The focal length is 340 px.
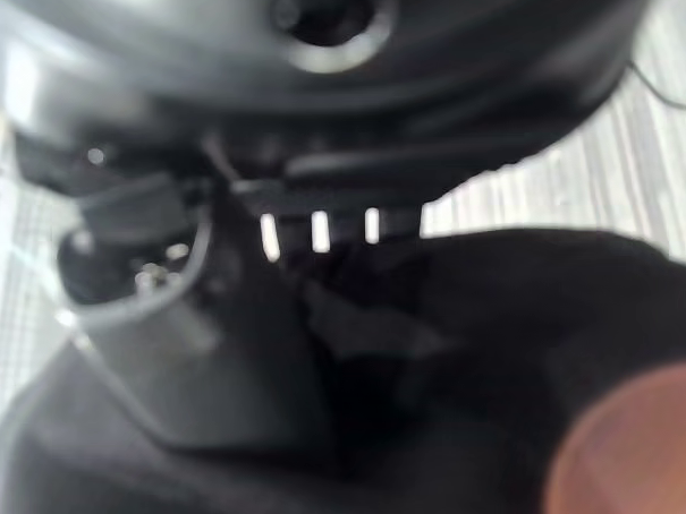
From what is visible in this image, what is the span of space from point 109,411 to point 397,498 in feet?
0.200

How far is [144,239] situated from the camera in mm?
58

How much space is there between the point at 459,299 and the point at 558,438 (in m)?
0.034

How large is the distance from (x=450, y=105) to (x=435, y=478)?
6.7cm

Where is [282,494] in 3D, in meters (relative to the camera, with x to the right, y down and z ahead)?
(-0.011, 0.043, 0.060)

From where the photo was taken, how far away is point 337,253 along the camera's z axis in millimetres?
90

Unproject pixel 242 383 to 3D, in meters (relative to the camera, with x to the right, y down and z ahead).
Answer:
(-0.018, 0.023, 0.060)

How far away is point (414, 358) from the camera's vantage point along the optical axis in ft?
0.253

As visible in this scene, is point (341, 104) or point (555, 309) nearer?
point (341, 104)

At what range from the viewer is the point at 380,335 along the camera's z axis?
78 mm

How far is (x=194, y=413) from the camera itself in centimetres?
6.1

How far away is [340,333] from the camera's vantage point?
7.8cm

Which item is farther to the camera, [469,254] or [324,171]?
[469,254]

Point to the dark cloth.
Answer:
(524, 315)

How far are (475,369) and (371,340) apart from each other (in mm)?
24

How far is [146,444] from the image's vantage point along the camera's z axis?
0.066m

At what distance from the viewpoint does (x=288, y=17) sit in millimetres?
45
